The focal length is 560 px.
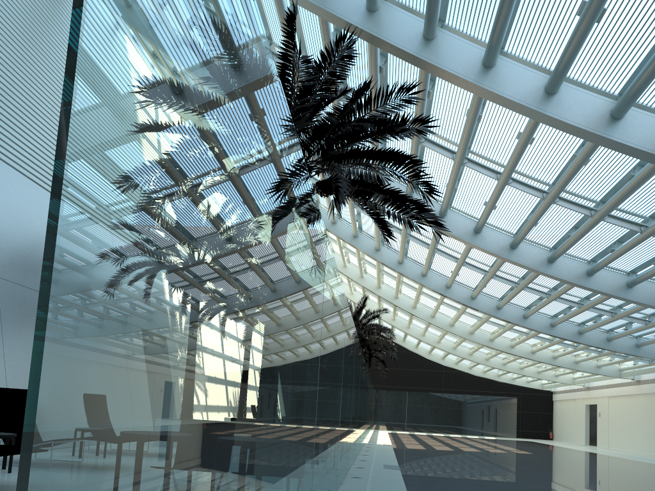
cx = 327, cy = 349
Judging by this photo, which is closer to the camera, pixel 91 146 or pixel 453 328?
pixel 91 146

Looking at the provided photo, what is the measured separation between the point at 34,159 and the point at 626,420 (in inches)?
1010

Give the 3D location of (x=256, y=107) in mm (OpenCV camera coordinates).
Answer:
(-284, -975, 2244)

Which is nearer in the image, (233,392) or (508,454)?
(233,392)

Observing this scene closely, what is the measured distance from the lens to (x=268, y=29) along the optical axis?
11.4 metres

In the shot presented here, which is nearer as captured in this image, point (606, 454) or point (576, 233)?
point (576, 233)

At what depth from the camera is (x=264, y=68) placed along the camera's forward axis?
7.69ft

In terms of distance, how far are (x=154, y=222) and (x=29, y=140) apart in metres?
13.3

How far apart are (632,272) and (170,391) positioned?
14355mm

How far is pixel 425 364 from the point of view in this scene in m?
38.2

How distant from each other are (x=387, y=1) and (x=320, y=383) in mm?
6513

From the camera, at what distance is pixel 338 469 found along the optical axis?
7.73m

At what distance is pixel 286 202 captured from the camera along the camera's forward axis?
9.73ft

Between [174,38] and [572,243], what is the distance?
1219cm

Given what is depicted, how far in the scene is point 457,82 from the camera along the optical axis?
8.11 m

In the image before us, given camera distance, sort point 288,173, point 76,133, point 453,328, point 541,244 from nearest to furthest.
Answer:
point 76,133 < point 288,173 < point 541,244 < point 453,328

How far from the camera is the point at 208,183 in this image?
1.70 m

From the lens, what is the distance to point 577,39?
668 centimetres

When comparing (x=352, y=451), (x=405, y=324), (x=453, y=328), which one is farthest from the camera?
(x=405, y=324)

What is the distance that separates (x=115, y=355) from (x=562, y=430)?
37461 millimetres

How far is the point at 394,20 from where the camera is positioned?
8168mm

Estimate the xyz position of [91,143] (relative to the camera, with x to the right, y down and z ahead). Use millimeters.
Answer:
(-437, -381, 1031)

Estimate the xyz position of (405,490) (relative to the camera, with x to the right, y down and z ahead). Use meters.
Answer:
(1.18, 2.14, 8.42)
